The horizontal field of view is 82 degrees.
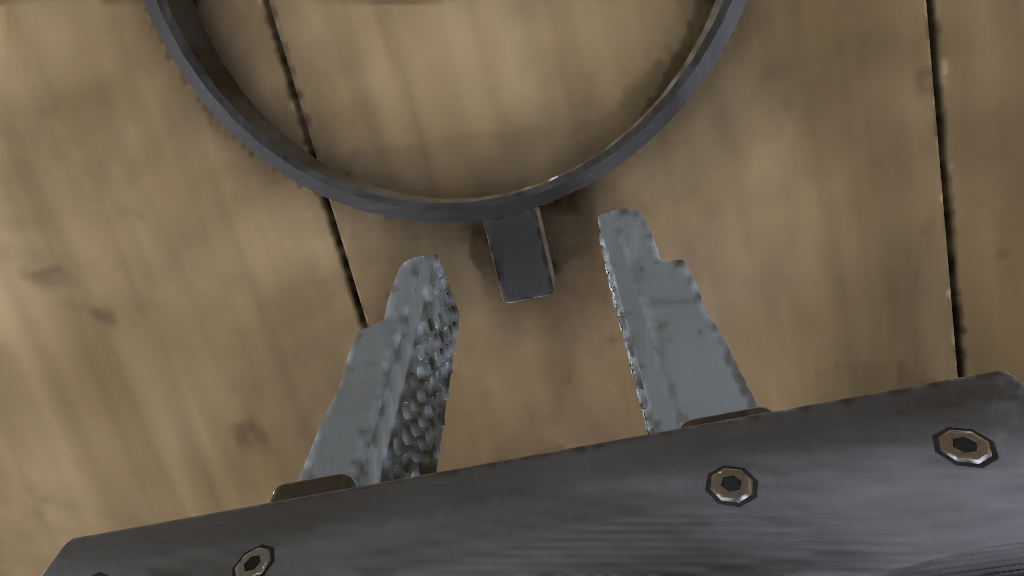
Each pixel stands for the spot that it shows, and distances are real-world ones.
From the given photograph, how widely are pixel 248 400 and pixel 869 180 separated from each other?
0.633 feet

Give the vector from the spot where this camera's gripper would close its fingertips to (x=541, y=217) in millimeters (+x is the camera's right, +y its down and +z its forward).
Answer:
(5, -14, 13)

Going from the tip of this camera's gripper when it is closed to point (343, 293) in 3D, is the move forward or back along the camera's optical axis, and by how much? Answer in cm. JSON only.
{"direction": "forward", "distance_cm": 2.6}

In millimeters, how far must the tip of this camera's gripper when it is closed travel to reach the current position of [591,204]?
29

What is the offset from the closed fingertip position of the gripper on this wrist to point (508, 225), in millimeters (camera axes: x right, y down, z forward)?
(-4, -11, 0)

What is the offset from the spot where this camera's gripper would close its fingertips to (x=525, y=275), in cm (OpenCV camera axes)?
(0.0, 0.2, 0.3)

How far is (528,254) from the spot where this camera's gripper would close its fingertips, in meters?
0.004

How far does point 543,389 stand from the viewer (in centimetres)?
17.9

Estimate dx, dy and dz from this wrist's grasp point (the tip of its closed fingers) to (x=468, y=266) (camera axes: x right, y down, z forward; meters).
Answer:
(-0.016, -0.001, 0.020)

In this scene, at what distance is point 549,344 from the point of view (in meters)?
0.176

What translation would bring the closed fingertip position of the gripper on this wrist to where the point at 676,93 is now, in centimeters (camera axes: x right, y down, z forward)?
(3.6, -4.1, -1.1)

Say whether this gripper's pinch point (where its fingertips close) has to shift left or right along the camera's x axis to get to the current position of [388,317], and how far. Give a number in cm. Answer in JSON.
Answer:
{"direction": "left", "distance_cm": 3.0}

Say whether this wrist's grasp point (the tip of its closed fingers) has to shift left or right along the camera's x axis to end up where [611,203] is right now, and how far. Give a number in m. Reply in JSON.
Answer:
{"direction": "right", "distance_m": 0.024}

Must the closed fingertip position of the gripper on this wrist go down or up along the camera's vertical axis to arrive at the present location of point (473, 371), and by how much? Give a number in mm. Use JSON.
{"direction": "down", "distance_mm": 31}

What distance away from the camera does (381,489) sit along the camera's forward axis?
2.68 inches

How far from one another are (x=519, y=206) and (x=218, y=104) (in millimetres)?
82

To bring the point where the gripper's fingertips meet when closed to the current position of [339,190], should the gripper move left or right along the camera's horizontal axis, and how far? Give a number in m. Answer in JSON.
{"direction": "left", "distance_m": 0.048}

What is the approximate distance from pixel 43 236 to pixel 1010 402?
232mm

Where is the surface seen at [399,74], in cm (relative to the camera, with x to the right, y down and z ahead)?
(-3.1, -5.8, 16.2)

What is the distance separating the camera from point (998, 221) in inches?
6.14
